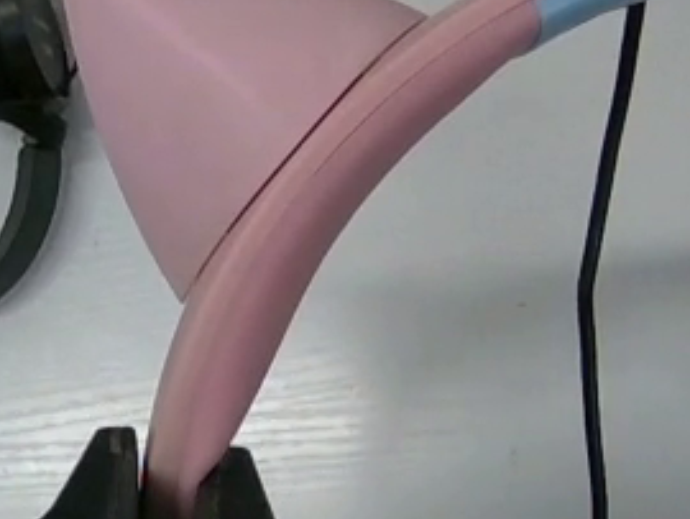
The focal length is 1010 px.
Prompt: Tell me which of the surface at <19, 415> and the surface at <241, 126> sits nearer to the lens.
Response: surface at <241, 126>

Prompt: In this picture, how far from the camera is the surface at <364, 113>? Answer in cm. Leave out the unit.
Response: 12.2

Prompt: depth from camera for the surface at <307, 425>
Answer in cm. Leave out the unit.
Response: 38.6

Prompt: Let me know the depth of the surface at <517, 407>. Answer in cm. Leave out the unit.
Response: 38.1

